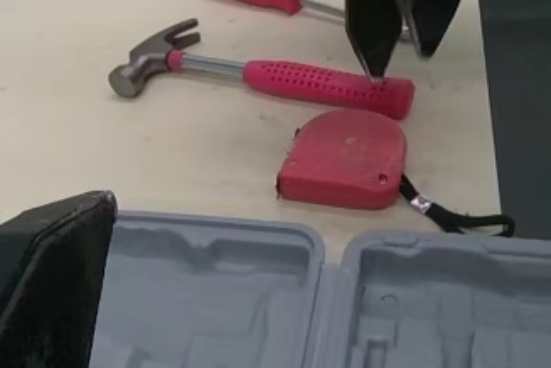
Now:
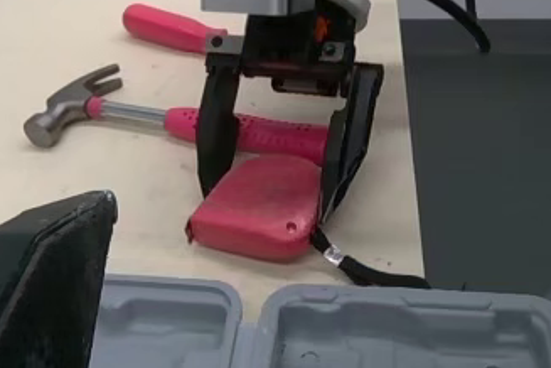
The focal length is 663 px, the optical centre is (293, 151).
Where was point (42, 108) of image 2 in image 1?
[126, 60]
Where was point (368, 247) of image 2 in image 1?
[446, 197]
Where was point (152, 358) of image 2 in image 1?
[238, 295]
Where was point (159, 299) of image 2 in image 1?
[244, 240]
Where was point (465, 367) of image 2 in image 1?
[545, 313]
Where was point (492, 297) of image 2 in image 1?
out of view
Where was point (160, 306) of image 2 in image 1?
[245, 246]
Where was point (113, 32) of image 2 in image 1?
out of view
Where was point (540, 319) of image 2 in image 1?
out of view
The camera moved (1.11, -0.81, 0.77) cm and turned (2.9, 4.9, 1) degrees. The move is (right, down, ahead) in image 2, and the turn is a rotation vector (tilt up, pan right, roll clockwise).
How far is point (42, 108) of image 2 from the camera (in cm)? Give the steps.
Match in image 1: (126, 60)
Lens distortion: small
Corrected for the turn = (126, 60) rotated by (-2.9, -4.9, -1) degrees = (64, 96)
Parallax in x = 64 − 42 = 22 px
Pixels from centre = 64 − 293 = -229 px
Depth = (focal length × move right − pixels from centre × move ahead) / parallax = (663 × 1.11 − (-229) × 0.77) / 22 = (735.93 − (-176.33)) / 22 = 912.26 / 22 = 41.5 cm
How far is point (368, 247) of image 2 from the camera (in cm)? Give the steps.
Match in image 1: (446, 197)
Lens distortion: small
Corrected for the turn = (446, 197) rotated by (-2.9, -4.9, -1) degrees = (389, 228)
Parallax in x = 389 − 368 = 21 px
Pixels from centre = 389 − 293 = 96 px
Depth = (focal length × move right − pixels from centre × move ahead) / parallax = (663 × 1.11 − 96 × 0.77) / 21 = (735.93 − 73.92) / 21 = 662.01 / 21 = 31.5 cm
